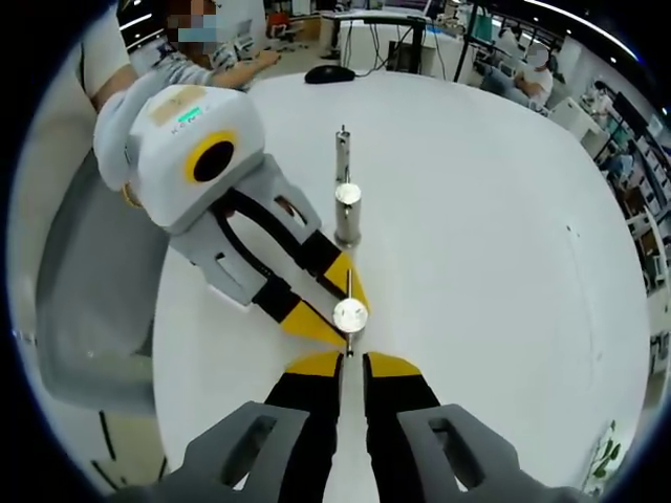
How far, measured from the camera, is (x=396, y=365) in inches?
3.39

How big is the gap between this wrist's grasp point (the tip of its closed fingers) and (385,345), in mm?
55

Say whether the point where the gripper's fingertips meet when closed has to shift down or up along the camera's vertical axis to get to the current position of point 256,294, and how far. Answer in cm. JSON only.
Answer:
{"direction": "up", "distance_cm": 3.9}

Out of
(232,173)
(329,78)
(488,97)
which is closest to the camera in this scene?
(232,173)

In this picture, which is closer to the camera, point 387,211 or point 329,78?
point 387,211

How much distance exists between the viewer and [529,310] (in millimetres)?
177

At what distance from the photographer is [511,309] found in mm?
179

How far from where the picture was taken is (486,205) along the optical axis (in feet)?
0.76

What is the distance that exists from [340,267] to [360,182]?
0.14 m

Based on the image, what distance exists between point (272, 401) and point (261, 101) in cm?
48.5

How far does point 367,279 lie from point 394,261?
0.03 m

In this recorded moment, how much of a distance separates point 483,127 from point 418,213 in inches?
11.58

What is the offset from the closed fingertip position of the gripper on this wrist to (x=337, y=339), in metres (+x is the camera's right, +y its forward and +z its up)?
(-0.010, 0.010, 0.009)

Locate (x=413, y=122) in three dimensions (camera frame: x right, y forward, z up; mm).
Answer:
(110, 302, 218)

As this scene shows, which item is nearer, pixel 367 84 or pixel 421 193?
pixel 421 193

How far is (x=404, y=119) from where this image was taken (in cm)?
30.3

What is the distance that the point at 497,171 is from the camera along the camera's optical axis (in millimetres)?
261

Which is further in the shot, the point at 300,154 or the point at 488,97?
the point at 488,97

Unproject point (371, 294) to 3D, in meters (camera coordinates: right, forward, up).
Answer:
(0.022, 0.189, -0.033)

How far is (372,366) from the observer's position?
87mm

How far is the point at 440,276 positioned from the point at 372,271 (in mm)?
65

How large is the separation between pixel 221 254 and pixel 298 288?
0.286 ft

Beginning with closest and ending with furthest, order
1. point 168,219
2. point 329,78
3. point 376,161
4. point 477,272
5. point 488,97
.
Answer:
point 168,219 < point 477,272 < point 376,161 < point 329,78 < point 488,97

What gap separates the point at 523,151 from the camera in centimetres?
29.6

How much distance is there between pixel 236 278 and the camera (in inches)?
4.56

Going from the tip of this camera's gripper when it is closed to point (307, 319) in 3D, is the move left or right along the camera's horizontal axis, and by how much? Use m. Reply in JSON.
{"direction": "left", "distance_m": 0.027}

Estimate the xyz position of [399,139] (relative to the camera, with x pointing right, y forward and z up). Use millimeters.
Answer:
(76, 278, 165)
